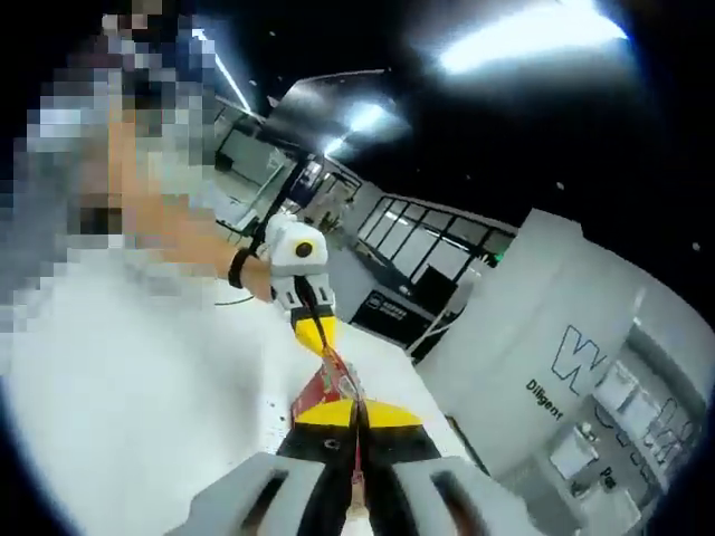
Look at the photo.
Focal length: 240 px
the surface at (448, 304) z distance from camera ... 2.25 m.
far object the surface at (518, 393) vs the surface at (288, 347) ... The surface at (518, 393).
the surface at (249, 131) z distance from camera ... 4.14 m.
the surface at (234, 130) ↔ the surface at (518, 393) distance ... 6.85 m.
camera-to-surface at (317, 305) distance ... 0.29 m.
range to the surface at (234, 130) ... 4.00 m.
